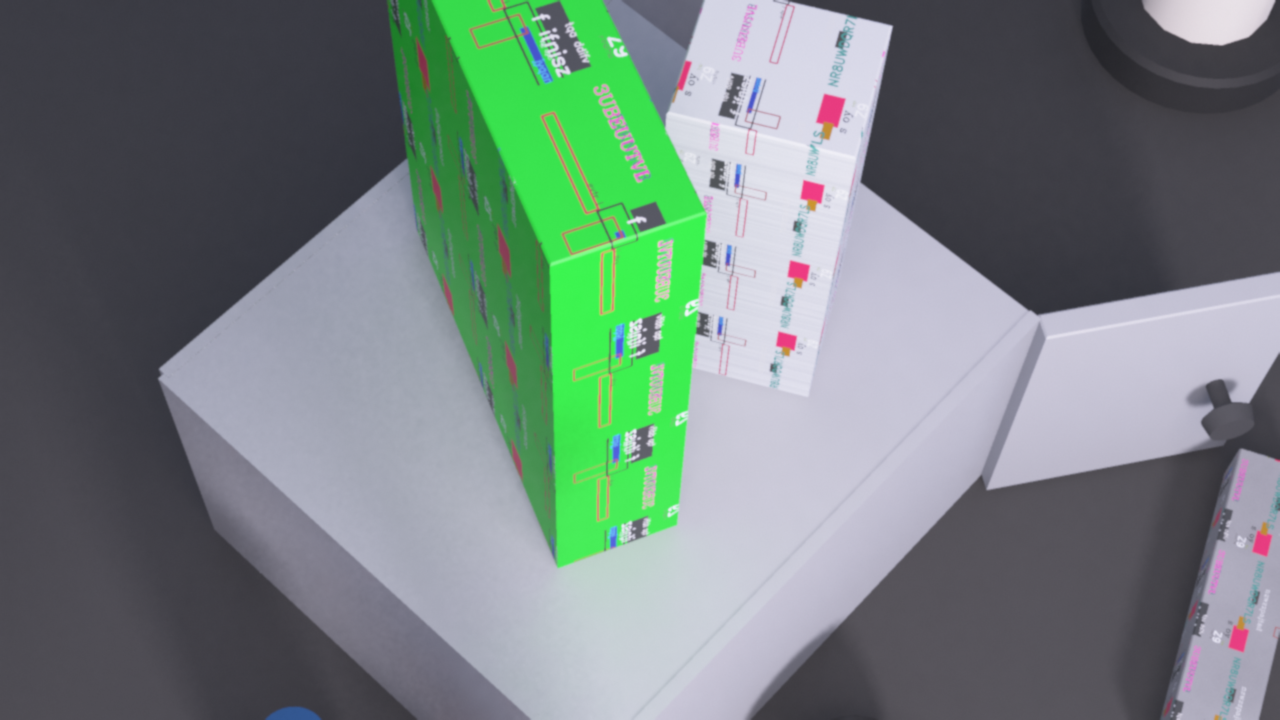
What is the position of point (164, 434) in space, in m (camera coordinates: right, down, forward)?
(-0.268, 0.042, 1.229)

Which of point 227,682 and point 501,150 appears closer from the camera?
point 501,150

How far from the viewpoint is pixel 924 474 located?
1.095 metres

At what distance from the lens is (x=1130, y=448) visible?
1.213 m

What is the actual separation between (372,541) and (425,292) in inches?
5.27

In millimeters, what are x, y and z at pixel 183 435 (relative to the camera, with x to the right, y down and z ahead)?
(-229, 38, 1091)

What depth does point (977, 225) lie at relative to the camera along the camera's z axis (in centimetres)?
130.7

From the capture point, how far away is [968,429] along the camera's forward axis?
1109 mm

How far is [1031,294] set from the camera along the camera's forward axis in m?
1.285

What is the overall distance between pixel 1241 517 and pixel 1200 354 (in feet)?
0.374

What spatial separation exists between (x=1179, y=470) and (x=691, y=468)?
0.349 metres

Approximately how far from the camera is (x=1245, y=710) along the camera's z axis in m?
1.130

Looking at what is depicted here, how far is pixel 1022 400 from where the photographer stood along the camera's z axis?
44.24 inches

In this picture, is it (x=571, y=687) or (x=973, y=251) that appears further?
(x=973, y=251)

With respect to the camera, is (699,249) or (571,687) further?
(571,687)

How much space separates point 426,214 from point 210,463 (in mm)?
177

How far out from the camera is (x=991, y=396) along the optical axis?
1100mm
